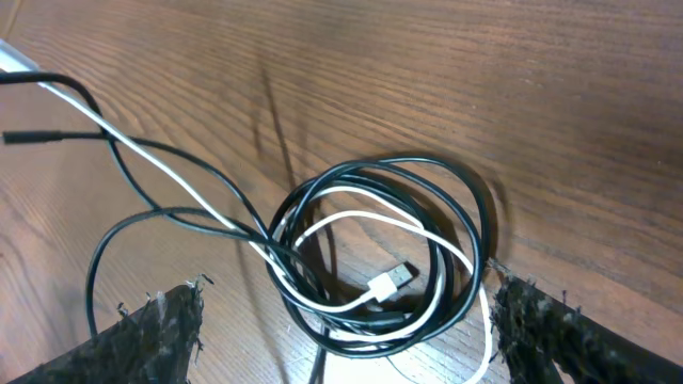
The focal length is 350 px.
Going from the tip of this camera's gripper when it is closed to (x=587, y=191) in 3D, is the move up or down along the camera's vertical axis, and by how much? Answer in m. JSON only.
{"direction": "up", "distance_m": 0.034}

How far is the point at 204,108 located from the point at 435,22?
0.23 m

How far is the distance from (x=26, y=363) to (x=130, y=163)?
286 mm

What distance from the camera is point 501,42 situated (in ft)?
0.70

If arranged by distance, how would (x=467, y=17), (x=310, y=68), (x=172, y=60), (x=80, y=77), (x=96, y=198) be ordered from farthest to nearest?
(x=80, y=77), (x=96, y=198), (x=172, y=60), (x=310, y=68), (x=467, y=17)

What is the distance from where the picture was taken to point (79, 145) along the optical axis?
442 millimetres

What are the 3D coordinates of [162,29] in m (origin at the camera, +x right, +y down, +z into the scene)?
(-0.201, -0.185, 0.394)

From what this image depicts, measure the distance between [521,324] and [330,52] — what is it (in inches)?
9.73

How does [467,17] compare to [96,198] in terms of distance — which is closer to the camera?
[467,17]

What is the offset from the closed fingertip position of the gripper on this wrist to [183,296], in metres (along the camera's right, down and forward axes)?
(-0.040, -0.008, -0.006)

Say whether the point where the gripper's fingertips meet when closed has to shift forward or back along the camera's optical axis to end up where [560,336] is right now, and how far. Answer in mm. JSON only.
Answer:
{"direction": "back", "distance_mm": 29}

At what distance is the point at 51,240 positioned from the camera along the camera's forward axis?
0.44 m

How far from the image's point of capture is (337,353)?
0.715ft

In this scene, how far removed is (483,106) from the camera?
214 mm

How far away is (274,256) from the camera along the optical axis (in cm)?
24.1

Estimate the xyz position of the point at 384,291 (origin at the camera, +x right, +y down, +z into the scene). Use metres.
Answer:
(0.029, 0.064, 0.218)

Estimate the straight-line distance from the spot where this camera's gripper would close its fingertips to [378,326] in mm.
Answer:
127

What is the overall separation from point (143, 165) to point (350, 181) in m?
0.26

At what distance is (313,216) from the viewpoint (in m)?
0.26

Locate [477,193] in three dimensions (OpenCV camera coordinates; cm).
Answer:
(8.3, 0.2, 20.5)

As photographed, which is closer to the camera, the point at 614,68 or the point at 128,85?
the point at 614,68

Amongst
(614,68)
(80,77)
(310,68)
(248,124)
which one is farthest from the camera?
(80,77)

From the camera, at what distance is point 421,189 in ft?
0.73

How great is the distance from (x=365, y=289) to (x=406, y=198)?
66 millimetres

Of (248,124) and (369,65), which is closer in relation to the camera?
(369,65)

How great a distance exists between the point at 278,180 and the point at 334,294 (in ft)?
0.33

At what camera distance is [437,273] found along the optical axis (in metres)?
0.20
